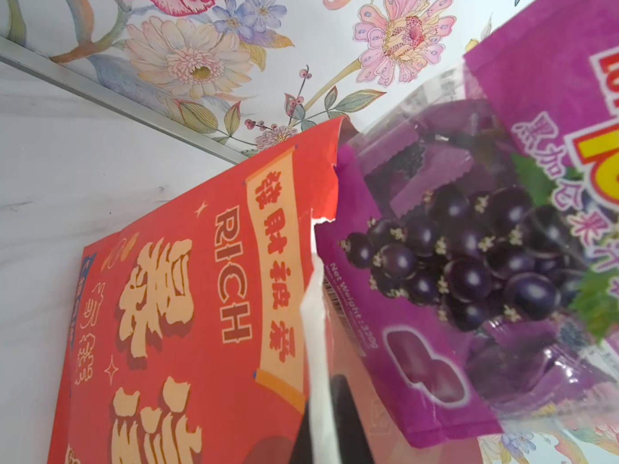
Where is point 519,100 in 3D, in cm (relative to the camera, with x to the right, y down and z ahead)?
(7.7, -4.5, 10.4)

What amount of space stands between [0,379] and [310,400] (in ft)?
0.87

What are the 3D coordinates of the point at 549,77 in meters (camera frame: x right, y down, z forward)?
(0.084, -0.050, 0.098)

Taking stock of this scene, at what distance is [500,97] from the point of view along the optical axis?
108 millimetres

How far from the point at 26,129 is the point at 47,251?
10.9 centimetres

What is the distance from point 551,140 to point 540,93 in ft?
0.05

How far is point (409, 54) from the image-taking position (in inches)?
16.52

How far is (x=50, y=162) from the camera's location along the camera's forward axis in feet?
0.97

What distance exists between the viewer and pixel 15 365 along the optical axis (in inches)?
9.32

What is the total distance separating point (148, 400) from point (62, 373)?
155mm

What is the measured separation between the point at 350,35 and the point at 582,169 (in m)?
0.36

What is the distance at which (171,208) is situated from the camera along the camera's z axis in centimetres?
18.3

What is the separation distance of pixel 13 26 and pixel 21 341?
28.4cm

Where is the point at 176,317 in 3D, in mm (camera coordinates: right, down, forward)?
(-63, 38, 150)

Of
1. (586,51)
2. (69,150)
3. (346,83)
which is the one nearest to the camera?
(586,51)

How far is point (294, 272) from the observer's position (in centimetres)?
10.5

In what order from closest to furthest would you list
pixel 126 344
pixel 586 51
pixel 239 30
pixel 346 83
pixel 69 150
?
pixel 586 51 → pixel 126 344 → pixel 69 150 → pixel 239 30 → pixel 346 83

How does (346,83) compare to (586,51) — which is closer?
(586,51)

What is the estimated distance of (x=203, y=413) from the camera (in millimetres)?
125

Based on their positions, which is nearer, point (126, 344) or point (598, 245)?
point (598, 245)

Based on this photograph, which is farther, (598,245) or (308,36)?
(308,36)

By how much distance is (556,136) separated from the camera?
99 millimetres

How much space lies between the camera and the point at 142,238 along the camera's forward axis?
0.20 metres
